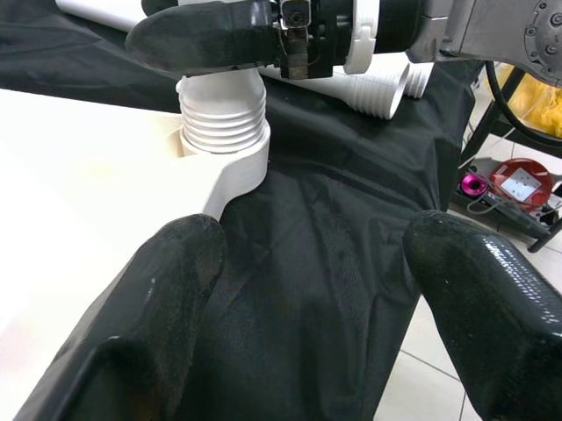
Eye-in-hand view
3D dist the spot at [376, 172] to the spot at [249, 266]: 0.122 meters.
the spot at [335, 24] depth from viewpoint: 0.152 meters.
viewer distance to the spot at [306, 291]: 0.205 meters.
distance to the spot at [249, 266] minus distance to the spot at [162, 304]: 0.151 meters.
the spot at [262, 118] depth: 0.210 meters.
